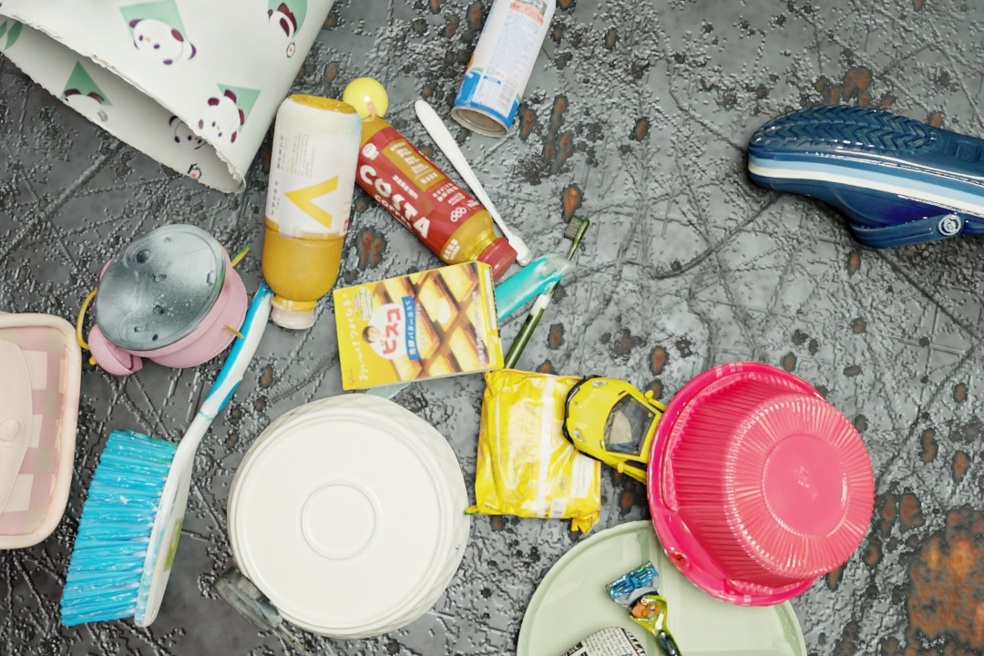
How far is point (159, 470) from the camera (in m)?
0.679
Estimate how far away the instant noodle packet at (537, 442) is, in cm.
68.8
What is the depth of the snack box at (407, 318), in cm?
69.1
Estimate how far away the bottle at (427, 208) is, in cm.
71.4
